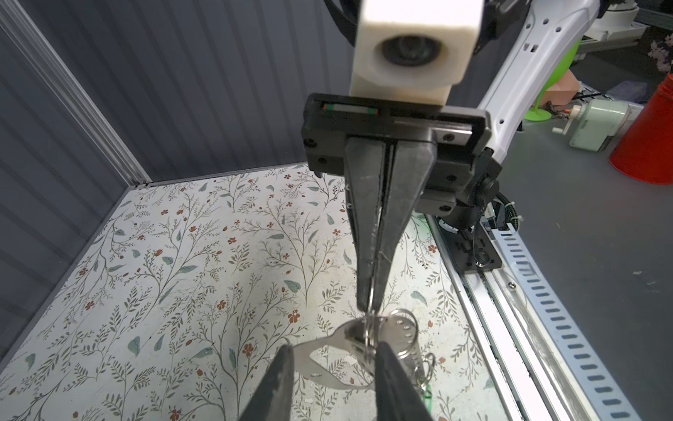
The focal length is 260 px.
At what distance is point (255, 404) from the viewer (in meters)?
0.07

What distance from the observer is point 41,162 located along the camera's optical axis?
0.51 meters

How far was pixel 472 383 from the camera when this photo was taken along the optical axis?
12.56 inches

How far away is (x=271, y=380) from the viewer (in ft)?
0.24

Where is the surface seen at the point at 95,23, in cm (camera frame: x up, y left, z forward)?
(34.1, 47.0, 49.6)

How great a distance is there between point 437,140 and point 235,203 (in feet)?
1.73

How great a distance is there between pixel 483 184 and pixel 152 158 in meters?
0.79

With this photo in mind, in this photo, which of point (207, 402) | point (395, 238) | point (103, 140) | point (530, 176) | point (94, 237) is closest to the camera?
point (395, 238)

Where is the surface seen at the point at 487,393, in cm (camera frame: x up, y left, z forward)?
(-20.2, -17.8, 31.1)

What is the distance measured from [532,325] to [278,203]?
476 millimetres

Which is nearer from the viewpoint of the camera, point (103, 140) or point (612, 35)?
point (103, 140)

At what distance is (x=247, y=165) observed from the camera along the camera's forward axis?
0.74 metres

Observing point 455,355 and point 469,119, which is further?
point 455,355

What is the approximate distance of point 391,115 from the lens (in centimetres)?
14.3

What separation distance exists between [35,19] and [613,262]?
3.553 ft

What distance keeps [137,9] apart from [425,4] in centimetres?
66.0

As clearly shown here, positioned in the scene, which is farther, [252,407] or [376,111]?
[376,111]

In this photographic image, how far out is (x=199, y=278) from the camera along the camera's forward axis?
0.46 metres

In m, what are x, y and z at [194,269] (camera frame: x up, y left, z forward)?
(-0.102, 0.263, 0.478)

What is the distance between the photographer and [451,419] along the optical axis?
0.981ft

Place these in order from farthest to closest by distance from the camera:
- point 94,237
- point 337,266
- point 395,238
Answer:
point 94,237 > point 337,266 > point 395,238

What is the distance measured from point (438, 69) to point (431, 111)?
5.9 centimetres

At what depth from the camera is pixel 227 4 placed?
0.49 metres
